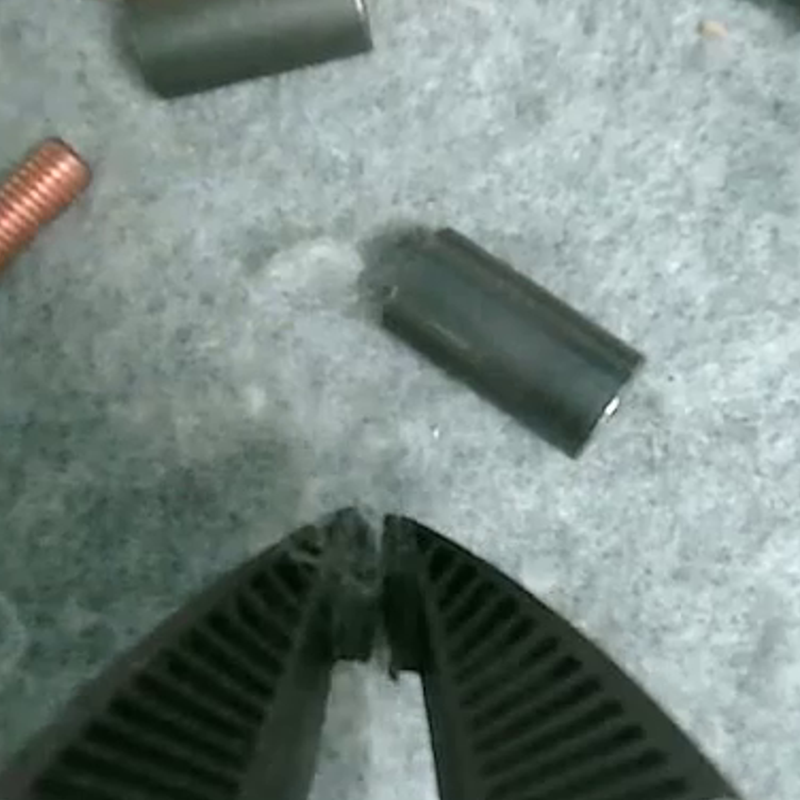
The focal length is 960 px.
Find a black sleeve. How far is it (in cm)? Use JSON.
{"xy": [503, 337], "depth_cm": 13.1}
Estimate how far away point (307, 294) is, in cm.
14.7
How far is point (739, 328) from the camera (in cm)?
14.3
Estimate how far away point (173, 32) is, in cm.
14.2
